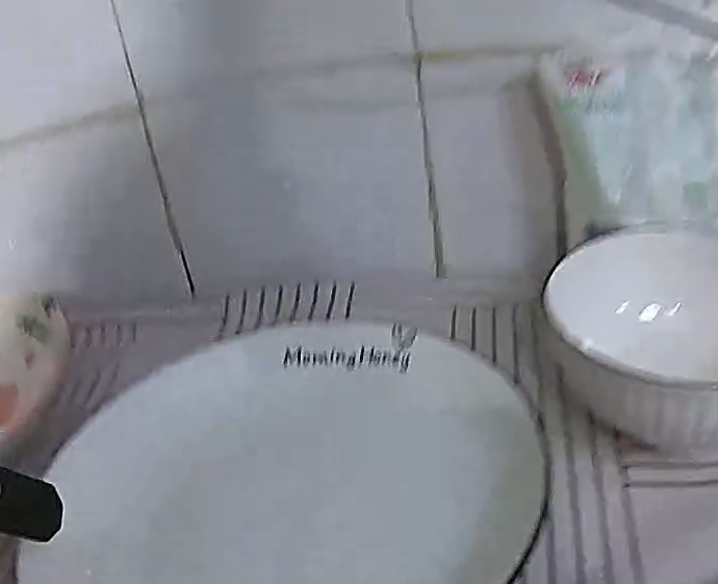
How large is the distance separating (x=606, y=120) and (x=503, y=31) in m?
0.072

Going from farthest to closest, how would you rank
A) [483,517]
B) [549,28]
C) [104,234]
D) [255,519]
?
[104,234] → [549,28] → [255,519] → [483,517]

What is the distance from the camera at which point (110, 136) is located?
1.394 feet

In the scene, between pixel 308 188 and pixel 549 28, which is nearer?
pixel 549 28

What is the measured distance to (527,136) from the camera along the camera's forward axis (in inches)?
15.75

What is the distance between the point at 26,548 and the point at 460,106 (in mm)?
294

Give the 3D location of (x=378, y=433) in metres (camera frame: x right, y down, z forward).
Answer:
(0.008, 0.059, 0.317)

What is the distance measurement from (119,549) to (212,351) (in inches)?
3.95

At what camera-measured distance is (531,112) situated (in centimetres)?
39.3

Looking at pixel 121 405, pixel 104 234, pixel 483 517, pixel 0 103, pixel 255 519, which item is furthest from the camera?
pixel 104 234

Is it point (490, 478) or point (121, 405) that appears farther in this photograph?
point (121, 405)

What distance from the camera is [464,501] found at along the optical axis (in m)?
0.278

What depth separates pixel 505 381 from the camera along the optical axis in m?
0.290

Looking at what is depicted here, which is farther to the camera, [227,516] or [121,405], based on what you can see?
[121,405]

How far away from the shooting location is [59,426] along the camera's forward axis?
1.250 feet

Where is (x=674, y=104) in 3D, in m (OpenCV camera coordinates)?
(0.144, -0.094, 0.337)

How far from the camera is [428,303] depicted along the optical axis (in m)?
0.418

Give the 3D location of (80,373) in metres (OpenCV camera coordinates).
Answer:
(-0.159, 0.040, 0.420)

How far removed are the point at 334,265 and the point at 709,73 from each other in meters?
0.234

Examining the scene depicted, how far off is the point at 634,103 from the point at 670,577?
215 mm

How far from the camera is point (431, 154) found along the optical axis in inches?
16.25

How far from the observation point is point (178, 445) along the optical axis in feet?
1.089

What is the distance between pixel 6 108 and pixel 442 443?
32.2 centimetres
